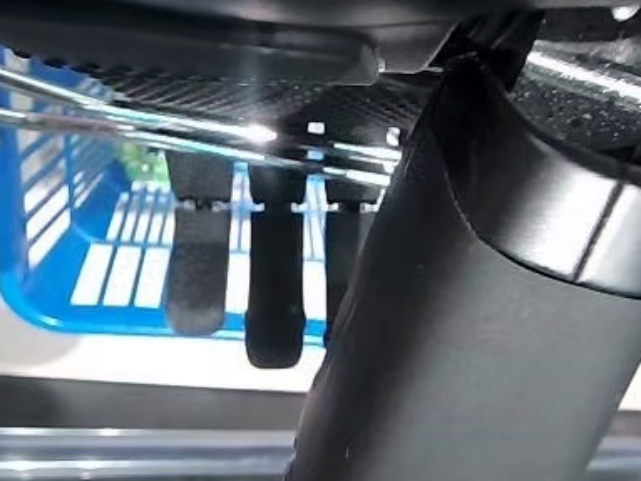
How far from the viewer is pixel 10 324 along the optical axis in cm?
65.5

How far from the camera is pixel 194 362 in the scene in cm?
76.2

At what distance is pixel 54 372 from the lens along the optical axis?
706 mm

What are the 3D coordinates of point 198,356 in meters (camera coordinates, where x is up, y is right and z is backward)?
(-0.162, -0.173, -0.758)

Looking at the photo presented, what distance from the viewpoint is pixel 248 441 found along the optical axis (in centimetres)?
73.6

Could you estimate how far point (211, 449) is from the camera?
0.70 meters

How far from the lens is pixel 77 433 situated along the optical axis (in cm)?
65.8

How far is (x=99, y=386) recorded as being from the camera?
2.411 ft

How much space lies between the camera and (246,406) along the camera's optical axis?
2.641 ft

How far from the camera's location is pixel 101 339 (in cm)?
70.0
